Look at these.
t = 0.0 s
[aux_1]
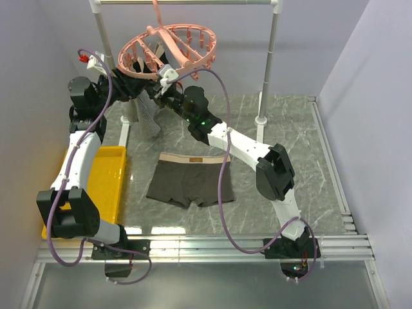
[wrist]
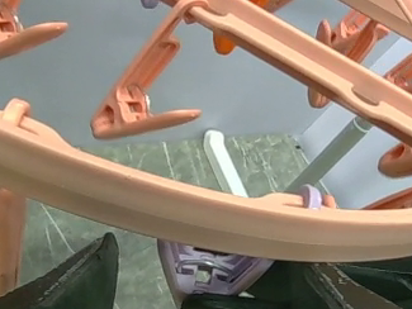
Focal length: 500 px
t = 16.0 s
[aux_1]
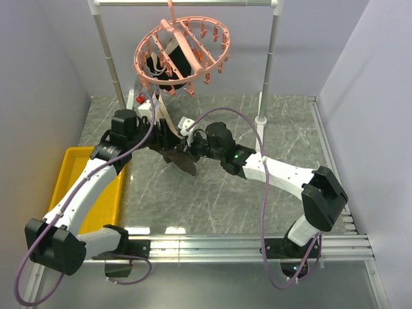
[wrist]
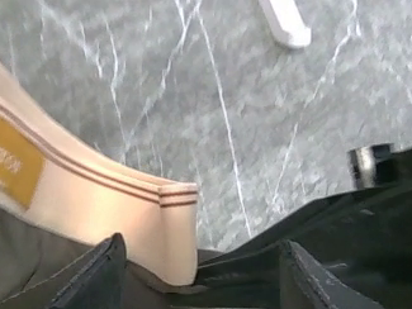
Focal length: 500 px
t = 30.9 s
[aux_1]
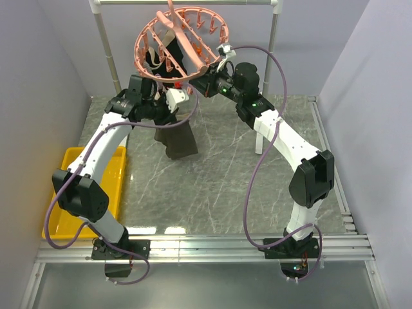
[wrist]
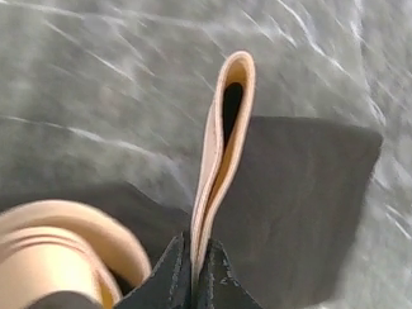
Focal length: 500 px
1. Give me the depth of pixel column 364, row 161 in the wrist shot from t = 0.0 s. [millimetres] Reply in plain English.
Pixel column 364, row 161 in the wrist shot from t = 0.0 s has a depth from the camera of 960 mm.
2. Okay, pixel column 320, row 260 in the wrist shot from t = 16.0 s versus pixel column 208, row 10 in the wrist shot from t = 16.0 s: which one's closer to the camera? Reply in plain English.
Of pixel column 320, row 260 in the wrist shot from t = 16.0 s and pixel column 208, row 10 in the wrist shot from t = 16.0 s, the one in front from the camera's view is pixel column 320, row 260 in the wrist shot from t = 16.0 s.
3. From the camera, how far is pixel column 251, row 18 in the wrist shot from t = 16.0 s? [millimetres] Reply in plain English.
Pixel column 251, row 18 in the wrist shot from t = 16.0 s is at a depth of 531 mm.
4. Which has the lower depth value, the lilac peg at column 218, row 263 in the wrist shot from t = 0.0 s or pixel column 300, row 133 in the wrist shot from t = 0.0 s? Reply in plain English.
Between pixel column 300, row 133 in the wrist shot from t = 0.0 s and the lilac peg at column 218, row 263 in the wrist shot from t = 0.0 s, the nearer to the camera turns out to be the lilac peg at column 218, row 263 in the wrist shot from t = 0.0 s.
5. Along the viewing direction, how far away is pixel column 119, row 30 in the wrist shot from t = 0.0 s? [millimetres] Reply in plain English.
By my estimate, pixel column 119, row 30 in the wrist shot from t = 0.0 s is 555 mm from the camera.
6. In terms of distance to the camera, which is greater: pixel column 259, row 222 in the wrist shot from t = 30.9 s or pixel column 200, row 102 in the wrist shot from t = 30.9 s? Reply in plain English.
Comparing pixel column 200, row 102 in the wrist shot from t = 30.9 s and pixel column 259, row 222 in the wrist shot from t = 30.9 s, the more distant object is pixel column 200, row 102 in the wrist shot from t = 30.9 s.
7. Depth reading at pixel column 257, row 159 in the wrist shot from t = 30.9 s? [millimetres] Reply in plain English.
From where the picture was taken, pixel column 257, row 159 in the wrist shot from t = 30.9 s is about 358 mm away.
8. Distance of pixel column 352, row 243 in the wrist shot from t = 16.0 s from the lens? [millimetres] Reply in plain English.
By my estimate, pixel column 352, row 243 in the wrist shot from t = 16.0 s is 150 mm from the camera.
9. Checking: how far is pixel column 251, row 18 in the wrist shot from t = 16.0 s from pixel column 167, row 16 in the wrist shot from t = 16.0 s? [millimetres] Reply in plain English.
From pixel column 251, row 18 in the wrist shot from t = 16.0 s to pixel column 167, row 16 in the wrist shot from t = 16.0 s it is 98 mm.
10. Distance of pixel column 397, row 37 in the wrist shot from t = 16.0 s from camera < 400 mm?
nope
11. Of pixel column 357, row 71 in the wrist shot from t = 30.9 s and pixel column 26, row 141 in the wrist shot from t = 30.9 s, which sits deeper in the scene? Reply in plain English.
For pixel column 357, row 71 in the wrist shot from t = 30.9 s versus pixel column 26, row 141 in the wrist shot from t = 30.9 s, the deeper object is pixel column 26, row 141 in the wrist shot from t = 30.9 s.
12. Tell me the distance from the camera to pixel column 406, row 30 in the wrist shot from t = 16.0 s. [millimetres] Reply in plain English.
The depth of pixel column 406, row 30 in the wrist shot from t = 16.0 s is 651 mm.
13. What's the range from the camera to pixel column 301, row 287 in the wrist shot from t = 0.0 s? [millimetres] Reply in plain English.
From where the picture was taken, pixel column 301, row 287 in the wrist shot from t = 0.0 s is about 123 mm away.
